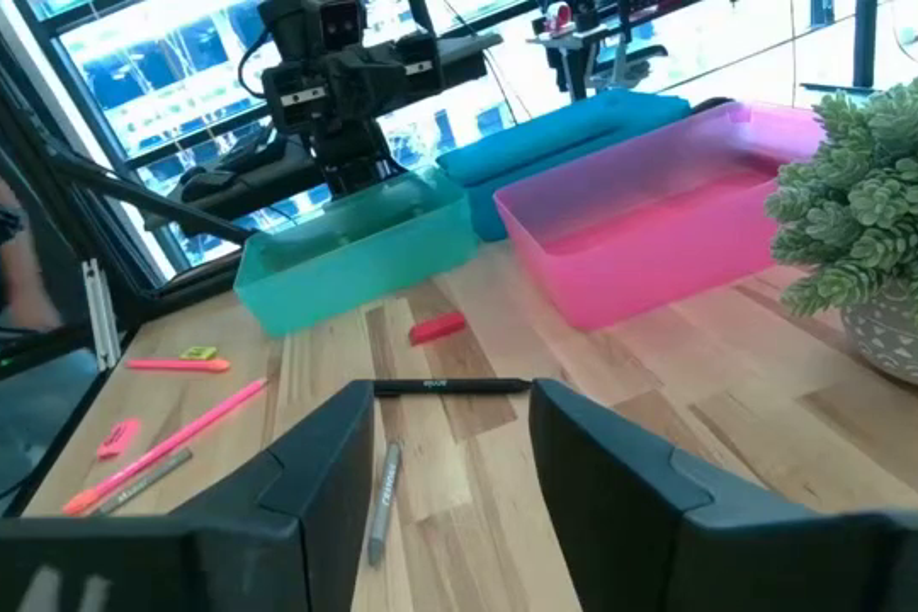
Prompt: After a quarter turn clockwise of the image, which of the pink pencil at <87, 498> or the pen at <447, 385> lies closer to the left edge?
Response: the pink pencil

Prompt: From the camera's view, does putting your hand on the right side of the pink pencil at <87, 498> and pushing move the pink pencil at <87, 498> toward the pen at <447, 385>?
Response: no

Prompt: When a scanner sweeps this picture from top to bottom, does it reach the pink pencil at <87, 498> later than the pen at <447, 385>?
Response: yes

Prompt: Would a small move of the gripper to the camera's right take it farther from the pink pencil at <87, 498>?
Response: yes

